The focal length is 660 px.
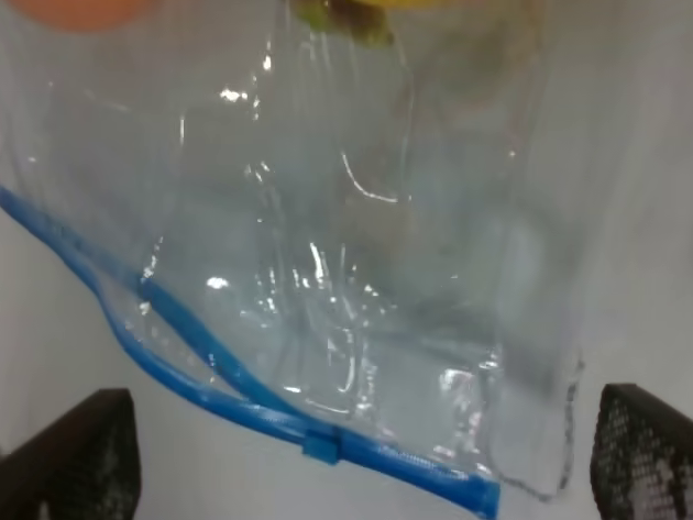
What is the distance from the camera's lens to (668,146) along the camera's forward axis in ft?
0.517

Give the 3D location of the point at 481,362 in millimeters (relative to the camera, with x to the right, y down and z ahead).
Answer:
(39, 30, 194)

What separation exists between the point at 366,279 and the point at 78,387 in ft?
0.786

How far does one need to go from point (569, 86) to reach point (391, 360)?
98 millimetres

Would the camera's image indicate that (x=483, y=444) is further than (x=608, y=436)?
Yes

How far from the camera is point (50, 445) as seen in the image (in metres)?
0.096

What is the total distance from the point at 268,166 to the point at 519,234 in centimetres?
10.5

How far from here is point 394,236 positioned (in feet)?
0.694

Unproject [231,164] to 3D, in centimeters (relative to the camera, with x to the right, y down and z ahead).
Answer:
(-4.6, -3.8, 26.6)

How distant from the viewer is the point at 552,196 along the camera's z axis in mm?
177

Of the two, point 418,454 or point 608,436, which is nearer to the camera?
point 608,436

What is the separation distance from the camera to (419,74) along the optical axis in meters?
0.203

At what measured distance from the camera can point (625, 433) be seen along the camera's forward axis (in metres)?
0.117

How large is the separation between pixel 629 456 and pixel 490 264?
83 millimetres

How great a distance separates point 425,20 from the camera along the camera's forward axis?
19.7 centimetres

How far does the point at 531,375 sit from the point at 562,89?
77mm

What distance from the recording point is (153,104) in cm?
30.4

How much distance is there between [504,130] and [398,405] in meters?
0.092

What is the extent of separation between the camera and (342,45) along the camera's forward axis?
216 millimetres

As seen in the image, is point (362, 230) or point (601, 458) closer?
point (601, 458)

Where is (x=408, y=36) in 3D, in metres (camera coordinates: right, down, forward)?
(0.019, -0.067, 0.201)
